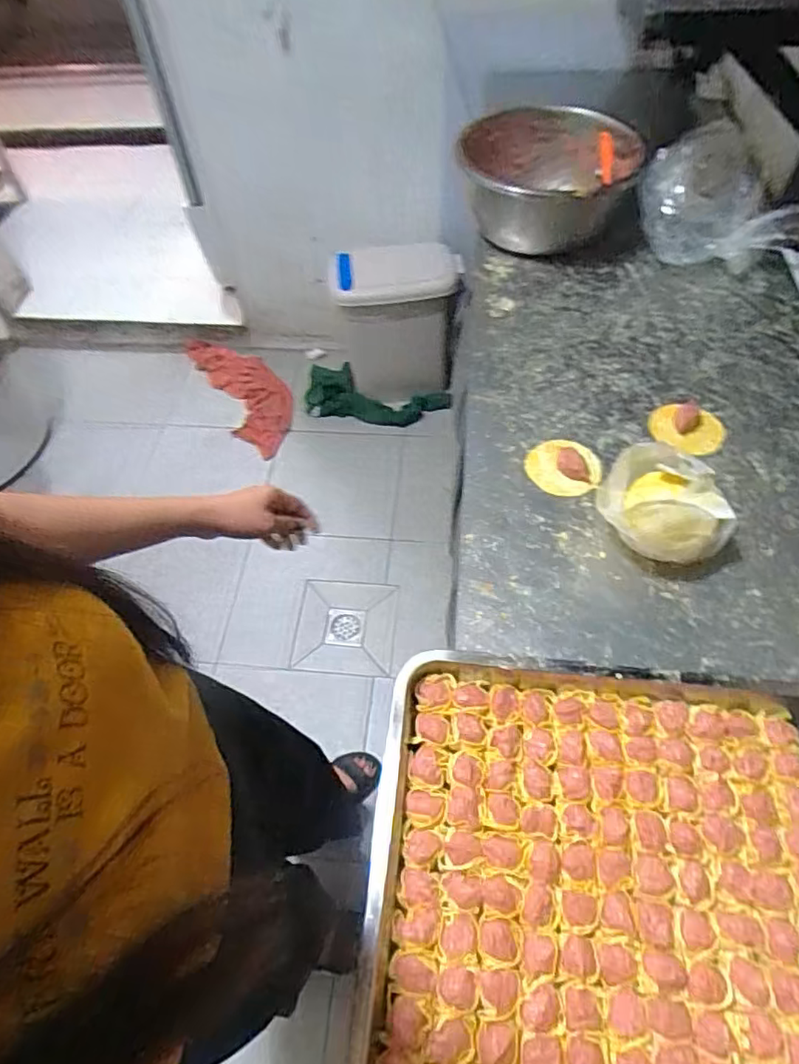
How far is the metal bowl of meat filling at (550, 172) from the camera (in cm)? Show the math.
Edge pixels: (456, 157), (645, 157)
Actual size ≈ 31.1 cm
Size in the image = 645 - 456 = 189 px
Focal length ≈ 590 px
Depth = focal length · actual size / size in the image = 590 · 31.1 / 189 = 97.1 cm
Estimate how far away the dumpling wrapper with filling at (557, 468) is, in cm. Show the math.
Edge pixels: (523, 468), (601, 468)
Actual size ≈ 9.5 cm
Size in the image = 601 - 523 = 78 px
Depth = focal length · actual size / size in the image = 590 · 9.5 / 78 = 71.9 cm
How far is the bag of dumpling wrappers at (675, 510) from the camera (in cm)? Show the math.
Edge pixels: (606, 476), (731, 538)
Actual size ≈ 14.5 cm
Size in the image = √((731 - 606)² + (538 - 476)²) = 140 px
Depth = focal length · actual size / size in the image = 590 · 14.5 / 140 = 61.1 cm
